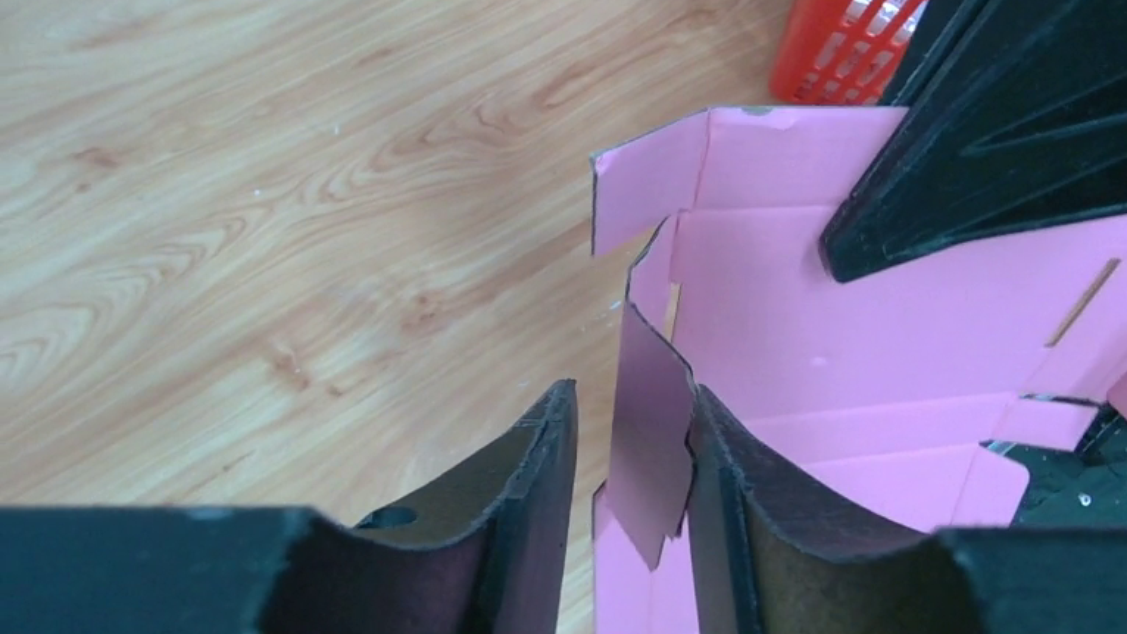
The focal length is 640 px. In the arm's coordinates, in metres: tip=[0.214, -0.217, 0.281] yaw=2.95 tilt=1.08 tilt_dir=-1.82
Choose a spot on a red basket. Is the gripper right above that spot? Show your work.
Red basket: at (859, 5)
Going straight down, the gripper lands at: (629, 393)
Error right in the image ≈ 0.135 m
Error up in the image ≈ 0.217 m
Image right, in the arm's axes = (cos(yaw), sin(yaw)) = (cos(2.95), sin(2.95)) = (-0.982, 0.190)
Image up, in the arm's axes = (-sin(yaw), cos(yaw)) = (-0.190, -0.982)
Move = error right · image right + error up · image up = 0.135 · (-0.982, 0.190) + 0.217 · (-0.190, -0.982) = (-0.174, -0.187) m
Target = tip + move = (0.214, -0.217) + (-0.174, -0.187) = (0.040, -0.404) m
Length of the move = √((-0.174)² + (-0.187)²) = 0.255 m
Lined up (within 0.02 m)? 0.255 ≥ 0.02, so no
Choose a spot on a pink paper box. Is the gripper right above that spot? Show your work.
Pink paper box: at (898, 365)
Going straight down, the gripper lands at: (629, 393)
Error right in the image ≈ 0.079 m
Error up in the image ≈ 0.010 m
Image right, in the arm's axes = (cos(yaw), sin(yaw)) = (cos(2.95), sin(2.95)) = (-0.982, 0.190)
Image up, in the arm's axes = (-sin(yaw), cos(yaw)) = (-0.190, -0.982)
Move = error right · image right + error up · image up = 0.079 · (-0.982, 0.190) + 0.010 · (-0.190, -0.982) = (-0.079, 0.005) m
Target = tip + move = (0.214, -0.217) + (-0.079, 0.005) = (0.135, -0.212) m
Length of the move = √((-0.079)² + 0.005²) = 0.079 m
Lined up (within 0.02 m)? 0.079 ≥ 0.02, so no
